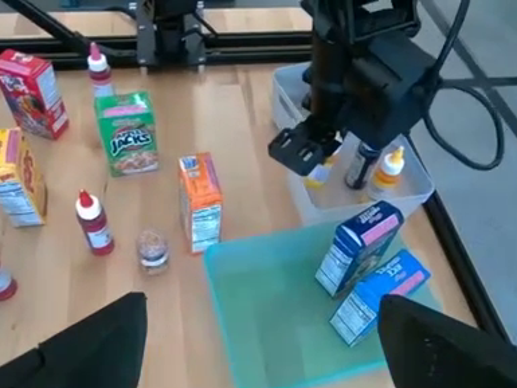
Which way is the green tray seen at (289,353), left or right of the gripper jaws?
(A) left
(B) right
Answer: (B) right
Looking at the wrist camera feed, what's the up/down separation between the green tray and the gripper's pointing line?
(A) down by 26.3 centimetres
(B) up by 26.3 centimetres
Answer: (A) down by 26.3 centimetres
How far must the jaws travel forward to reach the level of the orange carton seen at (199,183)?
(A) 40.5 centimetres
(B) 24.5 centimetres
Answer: (A) 40.5 centimetres
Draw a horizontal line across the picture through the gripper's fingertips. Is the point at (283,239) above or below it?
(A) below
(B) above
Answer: (B) above
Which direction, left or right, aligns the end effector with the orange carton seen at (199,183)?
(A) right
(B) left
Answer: (B) left
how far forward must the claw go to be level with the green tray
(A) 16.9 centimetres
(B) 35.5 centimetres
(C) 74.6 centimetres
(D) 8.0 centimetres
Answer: (B) 35.5 centimetres
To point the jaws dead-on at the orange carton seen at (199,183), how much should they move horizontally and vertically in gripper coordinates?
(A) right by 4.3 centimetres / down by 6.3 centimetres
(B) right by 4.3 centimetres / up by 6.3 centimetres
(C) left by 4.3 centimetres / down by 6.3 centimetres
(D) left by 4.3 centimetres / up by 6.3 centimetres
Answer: (C) left by 4.3 centimetres / down by 6.3 centimetres
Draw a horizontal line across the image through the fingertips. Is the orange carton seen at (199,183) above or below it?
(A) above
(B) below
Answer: (A) above
